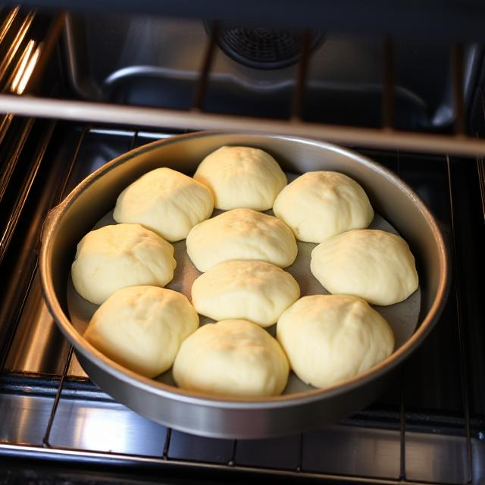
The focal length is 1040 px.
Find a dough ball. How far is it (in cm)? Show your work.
Position in the image: (333, 337)
Edges: (277, 337), (392, 337)
Span in the image = 392 - 277 = 115 px
Actual span ≈ 7.1 cm
Depth = focal length * actual span / span in the image = 1040 * 7.1 / 115 = 64.2 cm
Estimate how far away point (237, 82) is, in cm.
83.9
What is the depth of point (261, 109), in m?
0.840
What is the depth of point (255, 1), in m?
0.495
